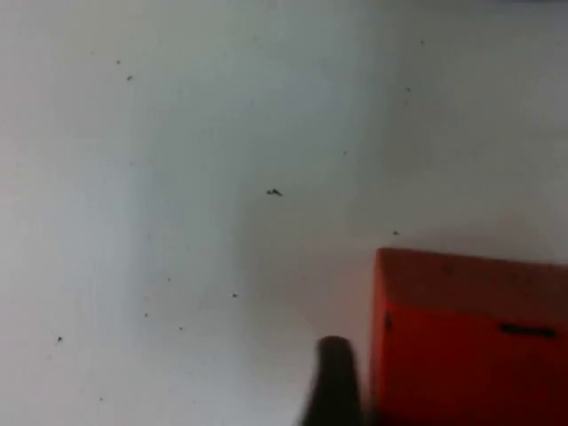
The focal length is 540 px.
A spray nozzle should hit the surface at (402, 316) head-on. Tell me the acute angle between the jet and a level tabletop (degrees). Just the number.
84
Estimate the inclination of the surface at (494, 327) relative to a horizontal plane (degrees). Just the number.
21
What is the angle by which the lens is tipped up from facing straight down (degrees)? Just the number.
11
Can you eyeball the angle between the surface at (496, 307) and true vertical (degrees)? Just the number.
3
